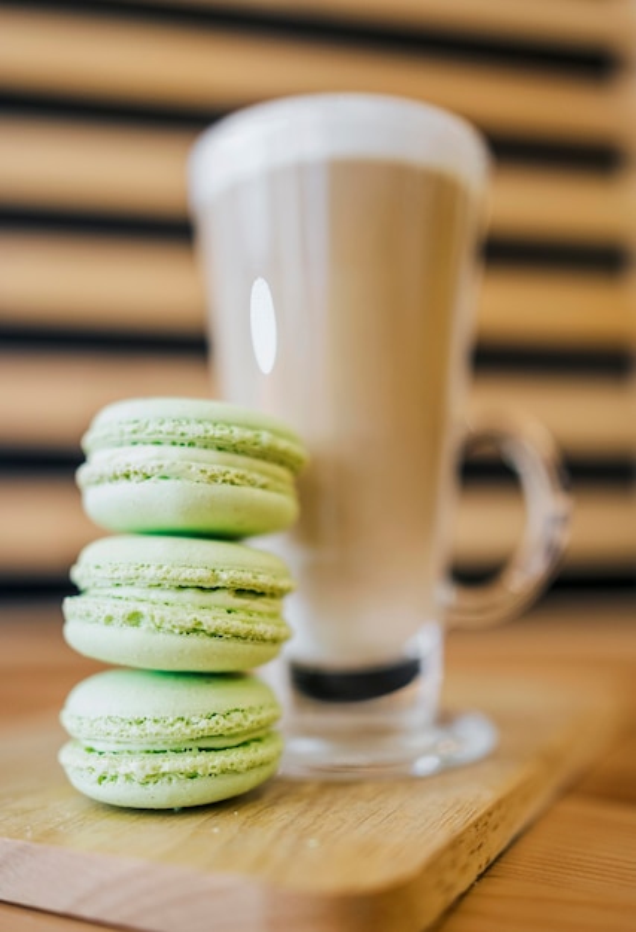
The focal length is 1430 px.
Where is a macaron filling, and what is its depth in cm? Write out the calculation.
Pixel: (182, 615)
Endpoints: (63, 603), (286, 624)
Apparent size = √((286 - 63)² + (624 - 603)²) = 224 px
Physical size ≈ 4.4 cm
Distance from the camera = focal length × physical size / apparent size = 1430 × 4.4 / 224 = 28.1 cm
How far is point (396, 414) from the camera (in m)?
0.340
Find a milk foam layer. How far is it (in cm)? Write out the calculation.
Pixel: (332, 139)
Endpoints: (192, 151), (478, 133)
Apparent size = √((478 - 192)² + (151 - 133)²) = 287 px
Physical size ≈ 6.8 cm
Distance from the camera = focal length × physical size / apparent size = 1430 × 6.8 / 287 = 33.9 cm
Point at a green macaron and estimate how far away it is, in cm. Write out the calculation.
Pixel: (188, 469)
Endpoints: (84, 463), (292, 475)
Apparent size = √((292 - 84)² + (475 - 463)²) = 208 px
Physical size ≈ 4.2 cm
Distance from the camera = focal length × physical size / apparent size = 1430 × 4.2 / 208 = 28.9 cm
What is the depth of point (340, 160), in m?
0.332
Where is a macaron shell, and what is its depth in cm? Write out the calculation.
Pixel: (195, 428)
Endpoints: (94, 419), (300, 439)
Apparent size = √((300 - 94)² + (439 - 419)²) = 207 px
Physical size ≈ 4.2 cm
Distance from the camera = focal length × physical size / apparent size = 1430 × 4.2 / 207 = 29.0 cm
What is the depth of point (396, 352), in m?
0.340
